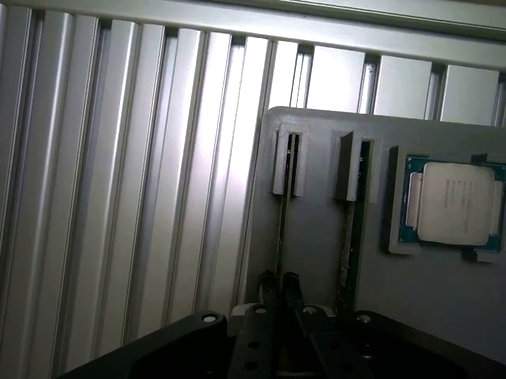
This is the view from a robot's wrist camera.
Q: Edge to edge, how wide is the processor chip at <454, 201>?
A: Edge to edge, the processor chip at <454, 201> spans 1.6 inches.
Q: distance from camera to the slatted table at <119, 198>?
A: From the lens, the slatted table at <119, 198> is about 7.3 inches away.
